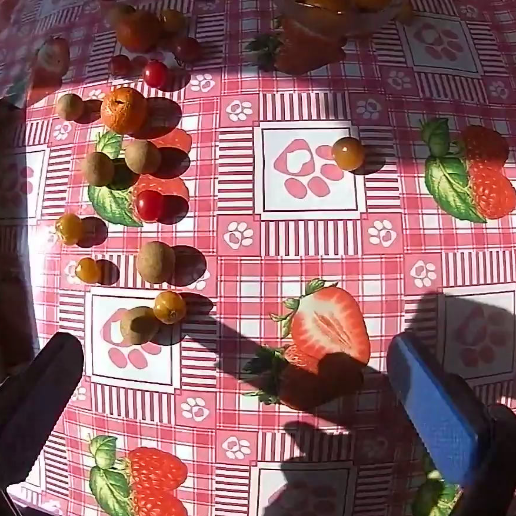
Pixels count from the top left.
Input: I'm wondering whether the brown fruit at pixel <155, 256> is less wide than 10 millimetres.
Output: No.
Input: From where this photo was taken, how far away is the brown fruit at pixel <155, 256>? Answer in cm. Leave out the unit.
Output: 23.2
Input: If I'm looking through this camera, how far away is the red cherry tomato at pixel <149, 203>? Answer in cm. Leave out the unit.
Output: 24.4
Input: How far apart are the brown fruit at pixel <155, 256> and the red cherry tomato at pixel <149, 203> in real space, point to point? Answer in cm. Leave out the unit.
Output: 3.8
